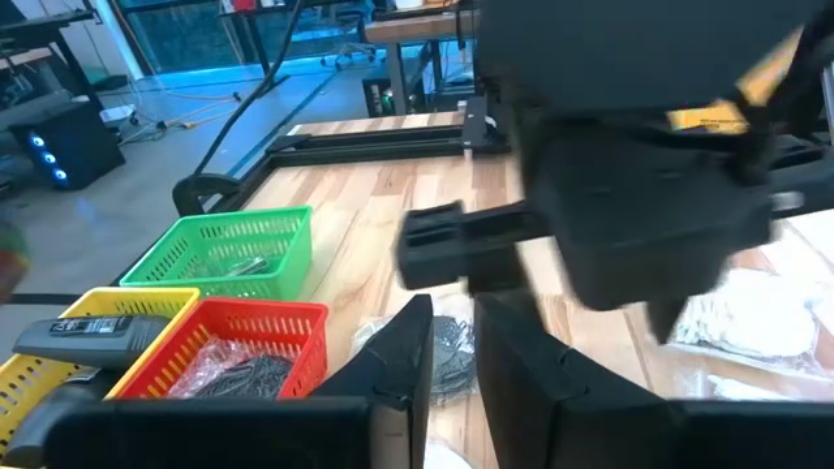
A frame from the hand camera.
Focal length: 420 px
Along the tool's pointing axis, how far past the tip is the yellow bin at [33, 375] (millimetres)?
165mm.
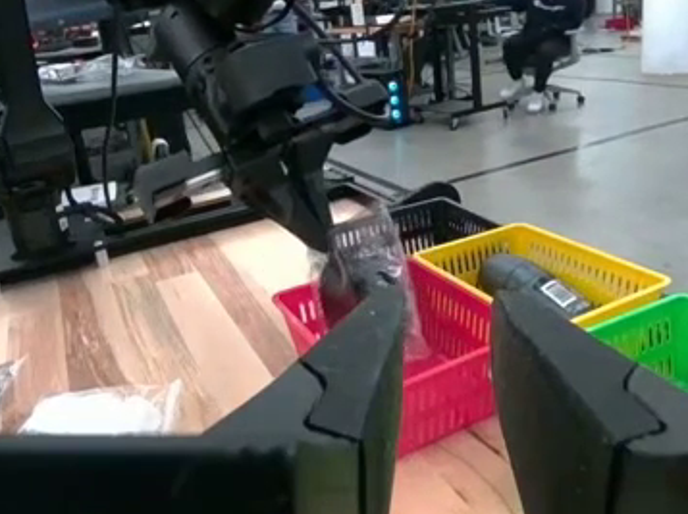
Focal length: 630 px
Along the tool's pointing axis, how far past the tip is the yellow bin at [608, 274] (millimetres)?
312mm.
